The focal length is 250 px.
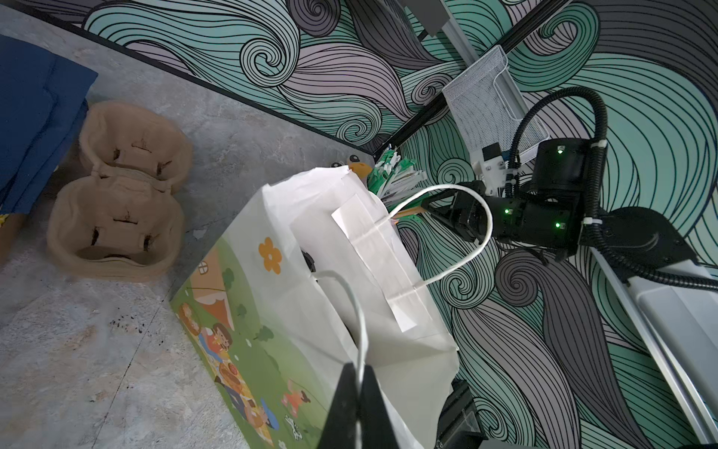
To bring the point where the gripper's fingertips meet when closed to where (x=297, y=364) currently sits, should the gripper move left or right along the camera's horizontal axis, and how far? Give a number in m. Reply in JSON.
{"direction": "left", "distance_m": 0.044}

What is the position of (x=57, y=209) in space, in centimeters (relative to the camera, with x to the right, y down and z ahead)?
(-28.4, -2.0, 24.0)

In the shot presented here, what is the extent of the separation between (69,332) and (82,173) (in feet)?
0.579

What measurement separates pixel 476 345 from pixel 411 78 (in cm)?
71.7

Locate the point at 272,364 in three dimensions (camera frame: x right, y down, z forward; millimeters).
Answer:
(-73, 112, 225)

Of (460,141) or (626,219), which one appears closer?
(626,219)

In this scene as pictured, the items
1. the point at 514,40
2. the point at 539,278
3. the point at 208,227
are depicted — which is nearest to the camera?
the point at 208,227

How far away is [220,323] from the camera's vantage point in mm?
265

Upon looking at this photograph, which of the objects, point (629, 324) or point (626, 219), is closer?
point (626, 219)

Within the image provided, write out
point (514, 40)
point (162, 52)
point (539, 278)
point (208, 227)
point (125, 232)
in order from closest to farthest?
point (125, 232) < point (208, 227) < point (162, 52) < point (539, 278) < point (514, 40)

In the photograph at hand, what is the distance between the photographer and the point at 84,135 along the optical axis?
0.280m

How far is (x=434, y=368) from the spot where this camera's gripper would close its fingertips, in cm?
20.1

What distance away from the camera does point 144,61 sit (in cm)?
45.8

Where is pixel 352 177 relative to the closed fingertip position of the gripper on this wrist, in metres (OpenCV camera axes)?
(0.000, -0.101, 0.164)

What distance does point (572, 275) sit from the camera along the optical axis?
22.20 inches

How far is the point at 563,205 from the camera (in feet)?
1.025

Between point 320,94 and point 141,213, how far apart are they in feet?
1.667

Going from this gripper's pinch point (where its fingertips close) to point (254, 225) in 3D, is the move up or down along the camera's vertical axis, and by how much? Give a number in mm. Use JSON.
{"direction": "up", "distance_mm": 55}

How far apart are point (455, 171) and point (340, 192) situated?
597mm

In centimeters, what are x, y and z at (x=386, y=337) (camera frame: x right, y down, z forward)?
(3.8, 11.8, 29.8)

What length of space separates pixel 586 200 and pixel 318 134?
60.8 cm

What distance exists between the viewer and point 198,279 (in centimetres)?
26.2

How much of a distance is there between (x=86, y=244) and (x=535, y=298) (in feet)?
2.678

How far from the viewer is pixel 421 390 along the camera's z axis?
9.45 inches

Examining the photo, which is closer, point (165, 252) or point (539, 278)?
point (165, 252)

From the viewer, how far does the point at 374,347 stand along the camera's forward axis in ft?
1.025

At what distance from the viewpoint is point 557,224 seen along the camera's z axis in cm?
30.9
